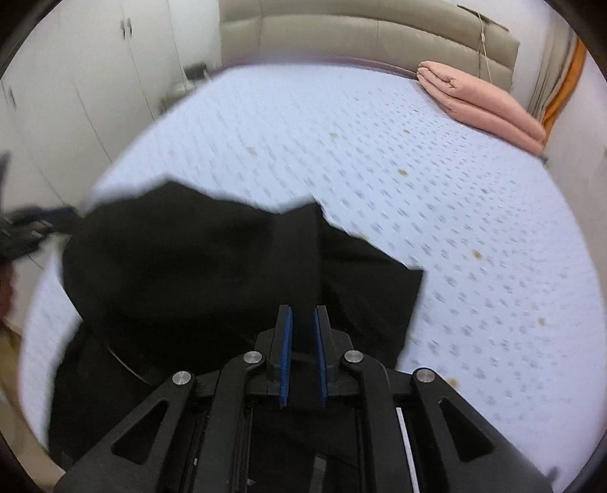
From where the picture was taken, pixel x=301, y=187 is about 0.408 m away.
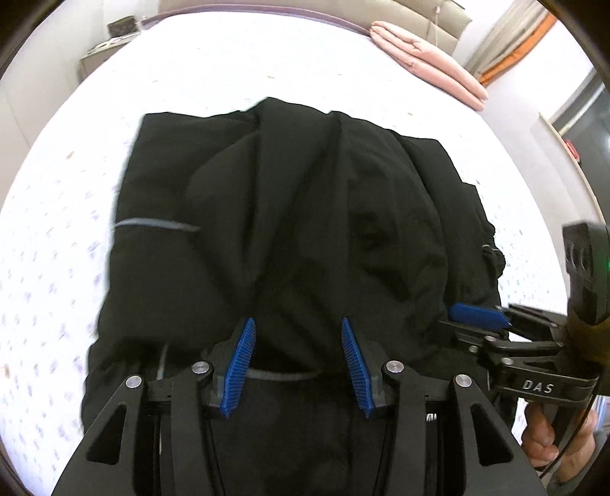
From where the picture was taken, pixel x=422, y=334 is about 0.165 m away.
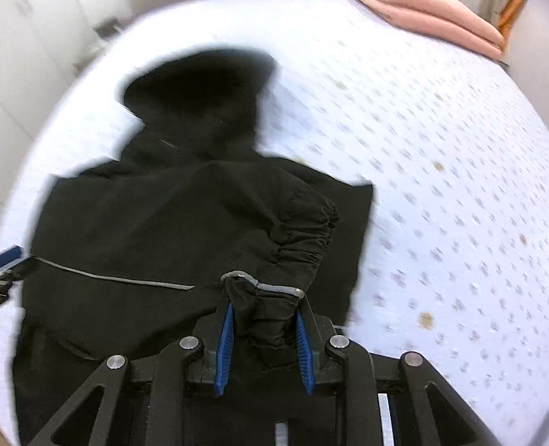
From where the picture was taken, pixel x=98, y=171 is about 0.278 m away.
